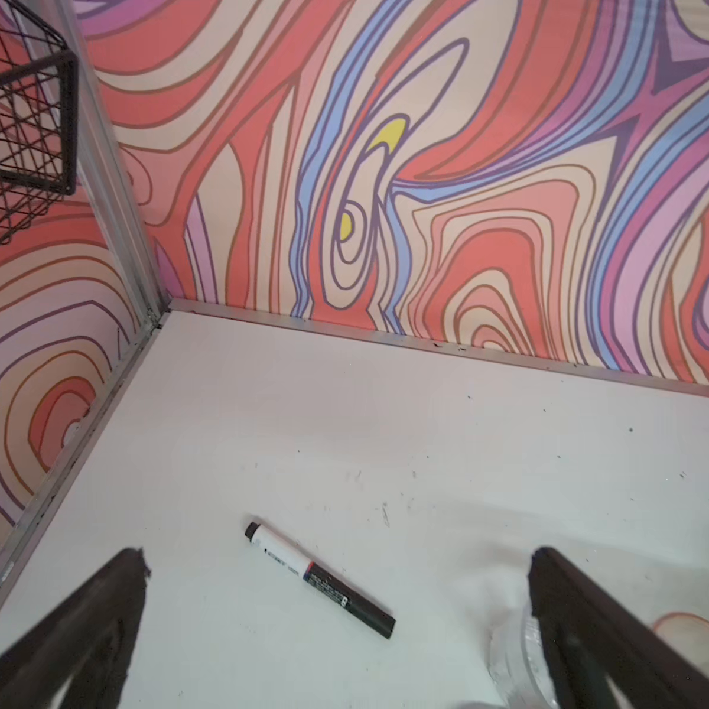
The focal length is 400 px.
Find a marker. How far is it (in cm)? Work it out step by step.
Location: (279, 550)
Edge pixels: (247, 527), (393, 628)
Apparent span = sqrt((393 - 247)^2 + (628 - 527)^2) = 178 px
True span: about 14.4 cm
Depth = focal length * true span / apparent span = 400 * 14.4 / 178 = 32.4 cm
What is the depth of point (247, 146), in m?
0.420
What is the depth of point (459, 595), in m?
0.345
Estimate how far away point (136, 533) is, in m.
0.363
